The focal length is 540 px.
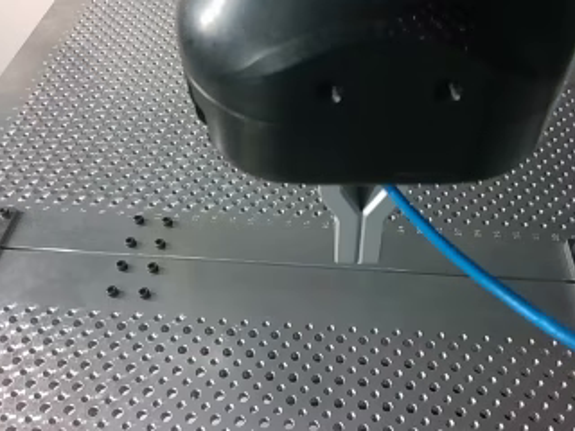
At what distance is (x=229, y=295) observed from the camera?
0.52 m

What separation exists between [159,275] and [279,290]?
119 mm

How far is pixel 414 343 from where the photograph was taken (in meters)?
0.48

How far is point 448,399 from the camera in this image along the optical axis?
17.56 inches

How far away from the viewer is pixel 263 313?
0.51 meters

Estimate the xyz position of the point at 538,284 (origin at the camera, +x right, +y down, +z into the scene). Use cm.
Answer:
(24.4, 6.7, 52.0)

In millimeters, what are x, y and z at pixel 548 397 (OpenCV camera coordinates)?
(219, 153, 444)

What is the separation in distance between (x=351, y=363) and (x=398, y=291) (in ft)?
0.29

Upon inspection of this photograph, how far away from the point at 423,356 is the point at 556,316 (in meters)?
0.14

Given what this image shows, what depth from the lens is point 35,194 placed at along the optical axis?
0.62m

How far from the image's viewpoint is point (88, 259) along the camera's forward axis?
1.821ft

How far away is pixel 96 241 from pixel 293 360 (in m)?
0.24

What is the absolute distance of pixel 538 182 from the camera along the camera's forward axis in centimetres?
61.0

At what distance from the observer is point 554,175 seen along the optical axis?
2.023 feet

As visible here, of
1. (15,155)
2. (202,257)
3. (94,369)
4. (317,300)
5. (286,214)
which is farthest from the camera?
(15,155)

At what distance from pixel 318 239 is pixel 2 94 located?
0.48 m

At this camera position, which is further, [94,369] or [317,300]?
[317,300]

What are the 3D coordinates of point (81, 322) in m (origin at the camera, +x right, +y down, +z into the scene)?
(-0.188, 0.098, 0.508)

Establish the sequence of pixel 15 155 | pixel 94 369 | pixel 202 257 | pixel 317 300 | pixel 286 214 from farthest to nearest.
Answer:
pixel 15 155
pixel 286 214
pixel 202 257
pixel 317 300
pixel 94 369

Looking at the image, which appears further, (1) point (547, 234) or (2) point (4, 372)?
(1) point (547, 234)

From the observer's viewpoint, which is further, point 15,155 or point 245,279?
point 15,155

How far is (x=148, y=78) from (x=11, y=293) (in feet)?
1.16

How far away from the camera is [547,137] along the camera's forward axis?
2.164 feet
